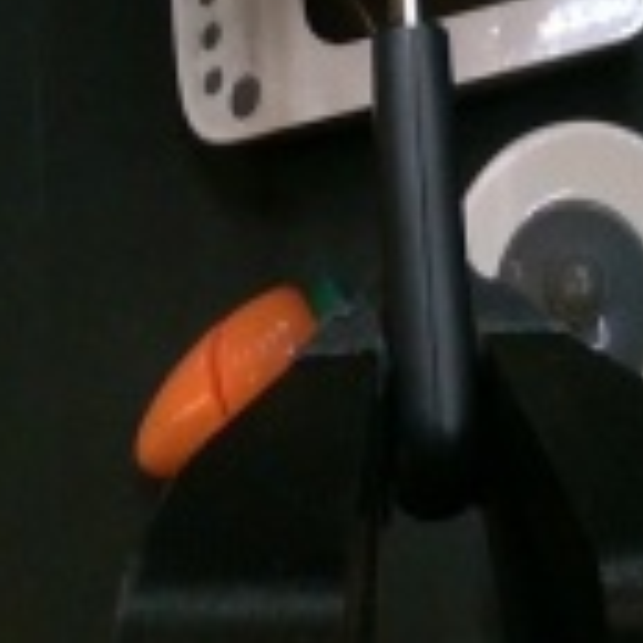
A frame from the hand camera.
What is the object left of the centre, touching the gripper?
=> A toy carrot
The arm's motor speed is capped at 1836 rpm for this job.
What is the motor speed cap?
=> The motor speed is capped at 1836 rpm.
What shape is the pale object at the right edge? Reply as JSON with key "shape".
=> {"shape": "round"}
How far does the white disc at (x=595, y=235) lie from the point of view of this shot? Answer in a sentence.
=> The range from the camera to the white disc at (x=595, y=235) is 35.9 centimetres.
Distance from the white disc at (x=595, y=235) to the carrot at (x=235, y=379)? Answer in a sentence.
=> The real-world distance between the carrot at (x=235, y=379) and the white disc at (x=595, y=235) is approximately 15.6 centimetres.
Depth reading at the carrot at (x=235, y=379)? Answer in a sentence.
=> The distance from the camera to the carrot at (x=235, y=379) comes out to 35.8 centimetres.
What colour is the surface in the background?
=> The background surface is very dark, close to black.
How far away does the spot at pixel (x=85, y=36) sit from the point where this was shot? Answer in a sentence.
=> The estimated depth of the spot at pixel (x=85, y=36) from the camera is 46.8 centimetres.
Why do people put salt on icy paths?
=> Salt lowers the freezing point of water, so it helps the ice melt.
